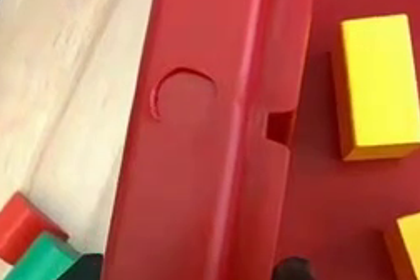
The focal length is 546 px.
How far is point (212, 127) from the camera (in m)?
0.081
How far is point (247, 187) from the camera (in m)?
0.083
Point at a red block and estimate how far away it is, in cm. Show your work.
Position in the image: (17, 225)
Endpoints: (1, 258), (43, 213)
Apparent size = √((43 - 1)² + (258 - 213)²) = 62 px
Actual size ≈ 3.2 cm
Distance = focal length × actual size / apparent size = 546 × 3.2 / 62 = 28.2 cm
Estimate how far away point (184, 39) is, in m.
0.084
